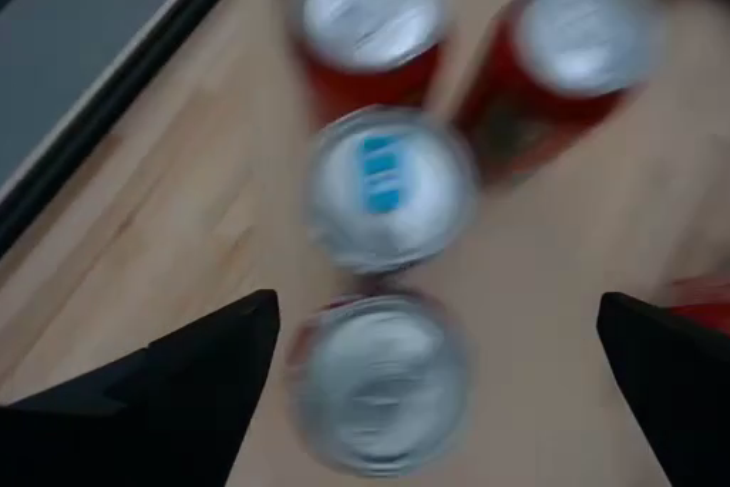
**Question:** how should the end effector move to reach the dark red can at 376,385, relative to itself
[millimetres]
**Answer:** 18 left, 37 down and 21 forward

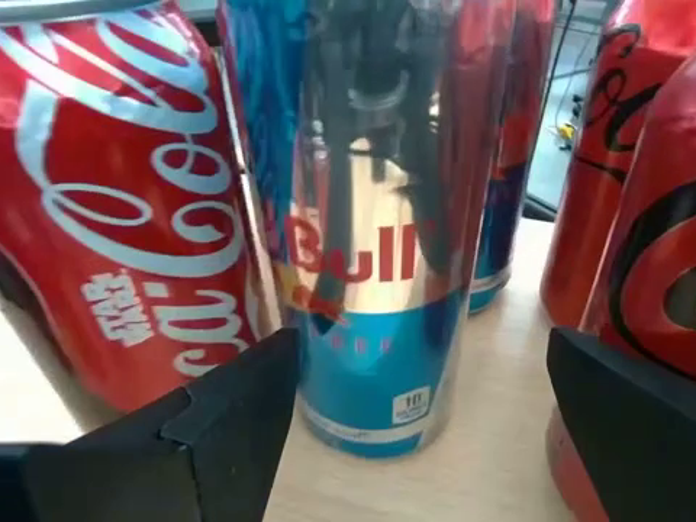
**Question:** how should the end effector move to reach the red cola can at 86,189, relative to itself
[millimetres]
**Answer:** 68 left, 37 up and 6 back

